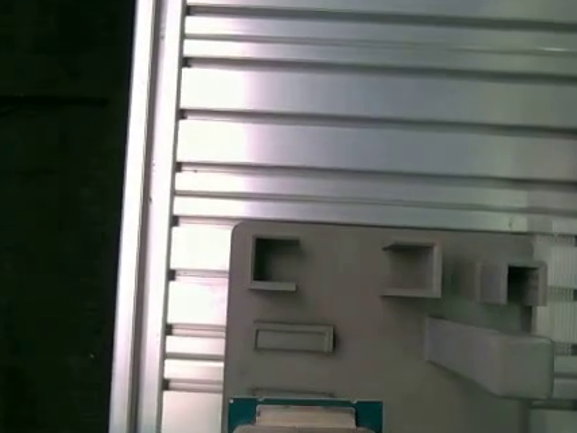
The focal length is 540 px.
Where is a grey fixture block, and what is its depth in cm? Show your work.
Position in the image: (508, 363)
Edge pixels: (483, 388), (493, 329)
Apparent span = sqrt((493 - 483)**2 + (388 - 329)**2) = 60 px
Actual span ~ 2.8 cm
Distance = focal length * actual span / apparent span = 540 * 2.8 / 60 = 25.2 cm
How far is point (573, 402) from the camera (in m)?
0.386
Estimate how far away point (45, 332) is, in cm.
121.8
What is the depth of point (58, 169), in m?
1.236
